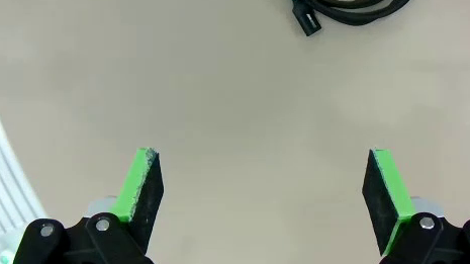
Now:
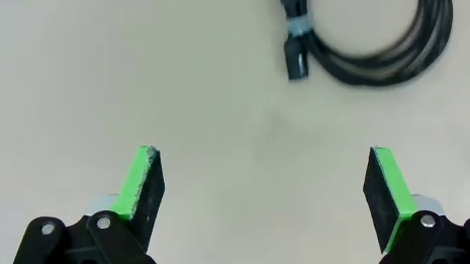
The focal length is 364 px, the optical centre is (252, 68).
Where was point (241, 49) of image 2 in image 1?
[261, 26]
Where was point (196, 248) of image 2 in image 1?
[284, 213]
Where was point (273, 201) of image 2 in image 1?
[335, 146]
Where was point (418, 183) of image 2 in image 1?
[456, 90]
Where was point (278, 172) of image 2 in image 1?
[329, 118]
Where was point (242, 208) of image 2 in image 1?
[310, 161]
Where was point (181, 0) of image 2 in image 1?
[202, 6]
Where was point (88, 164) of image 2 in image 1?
[168, 166]
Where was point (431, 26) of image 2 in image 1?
out of view
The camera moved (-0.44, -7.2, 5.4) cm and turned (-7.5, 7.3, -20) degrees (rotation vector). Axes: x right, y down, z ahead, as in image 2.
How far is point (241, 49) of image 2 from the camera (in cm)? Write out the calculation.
Match in image 1: (261, 26)
Lens distortion: small
With the camera's turn undone = (261, 26) rotated by (7.5, -7.3, 20) degrees = (238, -25)
Parallax in y = -25 - 49 = -74 px
Pixels from centre = -25 - 68 = -93 px
Depth = (focal length × move down - pixels from centre × move ahead) / parallax = (364 × (-7.2) - (-93) × 5.4) / (-74) = (-2620.8 - (-502.2)) / (-74) = -2118.6 / (-74) = 28.6 cm
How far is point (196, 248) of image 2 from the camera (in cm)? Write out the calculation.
Match in image 1: (284, 213)
Lens distortion: too large to triangulate
Depth by eye ≈ 30.9 cm
